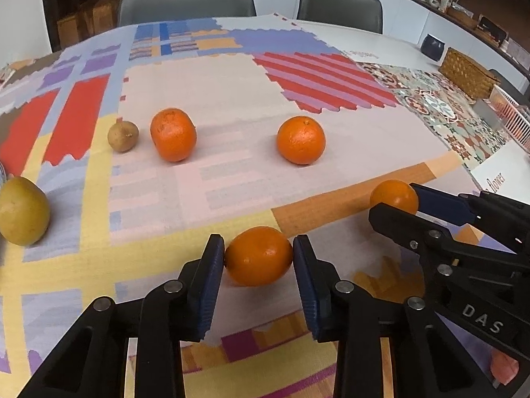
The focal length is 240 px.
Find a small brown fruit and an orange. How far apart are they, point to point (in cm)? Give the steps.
Small brown fruit: at (123, 134), depth ≈ 17.4 cm
Orange: at (257, 256), depth ≈ 11.1 cm
Offset across the image ≈ 13.1 cm
Depth offset = 17.4 − 11.1 = 6.3 cm
Straight-line distance = √(offset across the image² + depth offset²) = √(13.1² + 6.3²) = 14.5 cm
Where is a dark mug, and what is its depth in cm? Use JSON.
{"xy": [431, 48], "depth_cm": 62.0}
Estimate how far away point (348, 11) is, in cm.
70.3
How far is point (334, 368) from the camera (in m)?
0.103
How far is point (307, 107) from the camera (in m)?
0.259
